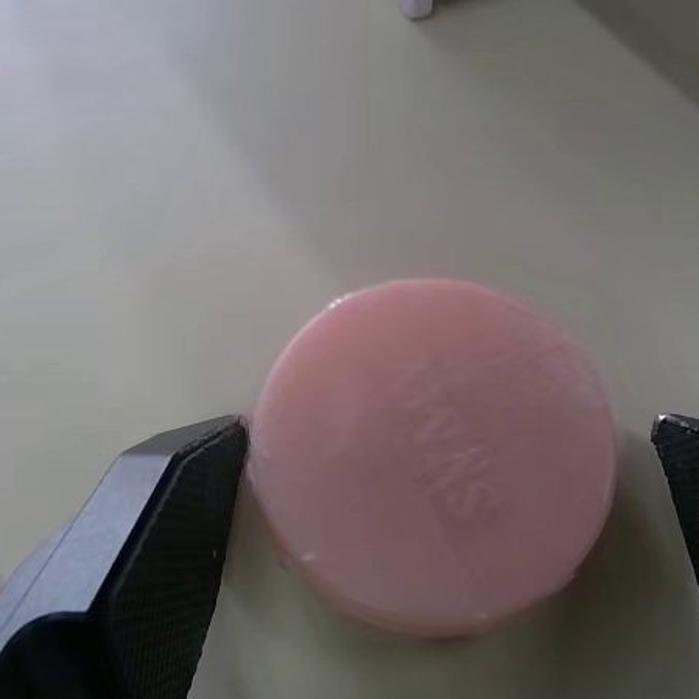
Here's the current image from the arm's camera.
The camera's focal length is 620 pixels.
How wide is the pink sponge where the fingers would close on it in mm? It measures about 52 millimetres.
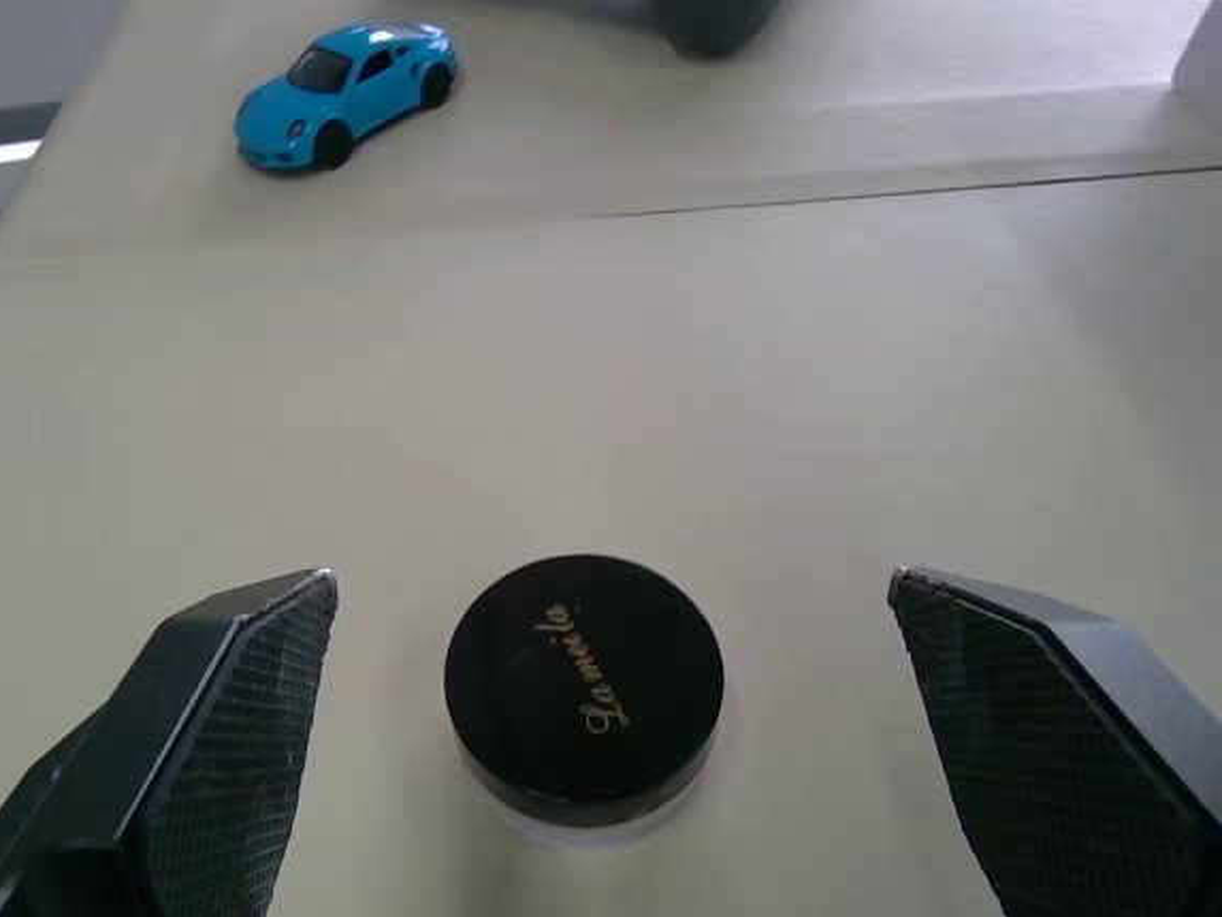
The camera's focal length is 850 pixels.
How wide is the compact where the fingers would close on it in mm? It measures about 49 millimetres.
